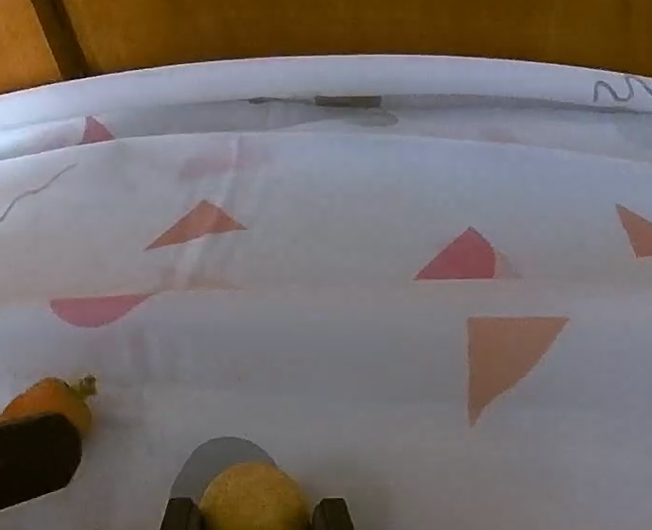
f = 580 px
1. Would you say the spot at pixel (152, 2) sits under 0.1 m away from the camera? (Y/N)
N
2. Quick one: the spot at pixel (25, 28) nearer the lens than the spot at pixel (248, 220)? (Y/N)
N
3. camera to the spot at pixel (108, 240) distance pls
Tell me briefly.
Looks like 0.200 m.
4. What's the z-distance of the spot at pixel (461, 169) from the camera? Tell me briefly.
Looks like 0.205 m.
5. How far is the spot at pixel (25, 28) located from the spot at pixel (108, 240)? Tell me briefly.
They're about 0.147 m apart.
6. What distance separates the spot at pixel (591, 498) from the camera? Tell me briefly.
Close to 0.120 m.
7. Compute the depth of the spot at pixel (412, 475) in camera coordinates. Tell me briefly.
Roughly 0.129 m from the viewpoint.
